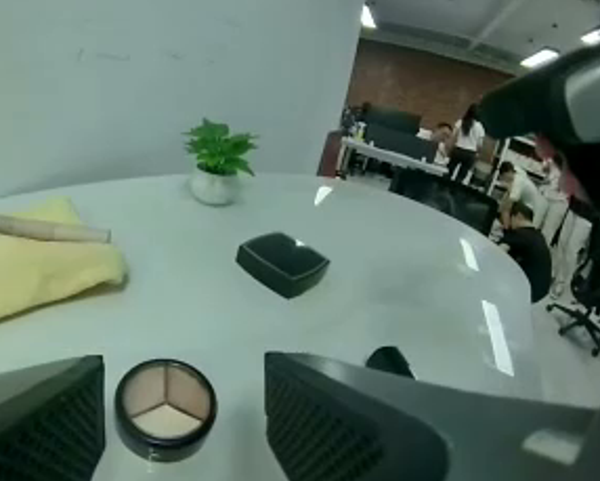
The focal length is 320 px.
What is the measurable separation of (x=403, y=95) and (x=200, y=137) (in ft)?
17.815

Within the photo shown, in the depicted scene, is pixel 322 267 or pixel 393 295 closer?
pixel 322 267

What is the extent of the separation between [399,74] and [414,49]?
46.7cm

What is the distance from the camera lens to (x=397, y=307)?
30.7 cm

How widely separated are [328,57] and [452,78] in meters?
4.546

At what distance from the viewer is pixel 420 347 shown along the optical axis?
0.266 m

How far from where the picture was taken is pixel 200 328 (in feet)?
0.674

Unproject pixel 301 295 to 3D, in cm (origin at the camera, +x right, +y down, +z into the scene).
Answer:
(0.2, 4.7, 27.8)

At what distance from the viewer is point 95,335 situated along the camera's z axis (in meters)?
0.165

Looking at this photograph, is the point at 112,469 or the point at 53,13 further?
the point at 53,13

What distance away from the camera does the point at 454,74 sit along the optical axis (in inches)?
186.25

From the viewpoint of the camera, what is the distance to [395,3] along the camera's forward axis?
3817 mm

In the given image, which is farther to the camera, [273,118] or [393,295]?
[273,118]

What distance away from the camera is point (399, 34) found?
4560 millimetres

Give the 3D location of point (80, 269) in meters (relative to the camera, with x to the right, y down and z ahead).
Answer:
(-0.144, 0.024, 0.178)

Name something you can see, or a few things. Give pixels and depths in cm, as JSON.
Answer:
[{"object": "compact", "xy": [168, 406], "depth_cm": 13.4}]

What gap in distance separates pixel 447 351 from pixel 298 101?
1012 mm

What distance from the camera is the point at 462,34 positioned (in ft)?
14.457
